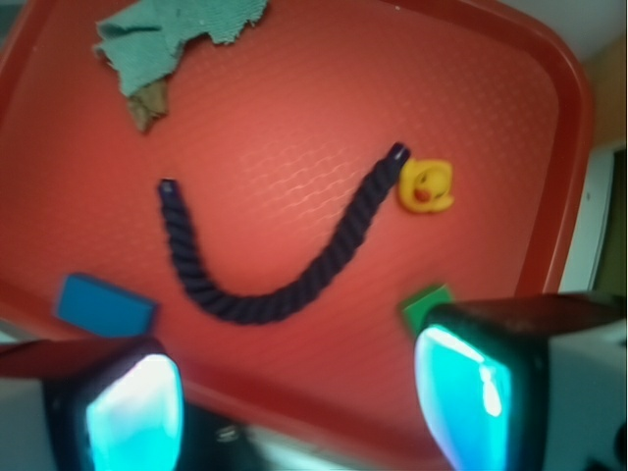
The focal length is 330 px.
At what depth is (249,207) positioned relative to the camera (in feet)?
0.692

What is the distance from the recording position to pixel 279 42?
0.704 ft

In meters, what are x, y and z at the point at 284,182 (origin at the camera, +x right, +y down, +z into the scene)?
(-0.009, -0.038, 0.211)

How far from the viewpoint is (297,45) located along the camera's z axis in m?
0.214

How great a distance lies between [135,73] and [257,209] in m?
0.118

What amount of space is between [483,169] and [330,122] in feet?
0.347

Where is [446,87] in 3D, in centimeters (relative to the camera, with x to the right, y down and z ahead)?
(10.0, -10.2, 21.1)

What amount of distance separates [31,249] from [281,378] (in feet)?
0.644

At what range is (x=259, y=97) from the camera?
0.701ft

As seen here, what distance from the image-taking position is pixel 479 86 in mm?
211

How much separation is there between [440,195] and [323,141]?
0.081 metres

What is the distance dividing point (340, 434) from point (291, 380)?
0.044 meters

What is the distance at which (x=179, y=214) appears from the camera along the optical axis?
20.0cm

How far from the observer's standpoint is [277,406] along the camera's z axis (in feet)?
0.654

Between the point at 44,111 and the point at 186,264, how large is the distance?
0.162 m

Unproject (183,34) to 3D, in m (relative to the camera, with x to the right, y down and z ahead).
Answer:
(-0.077, -0.137, 0.207)

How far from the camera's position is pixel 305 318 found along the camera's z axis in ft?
0.681

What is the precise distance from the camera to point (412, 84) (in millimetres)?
212
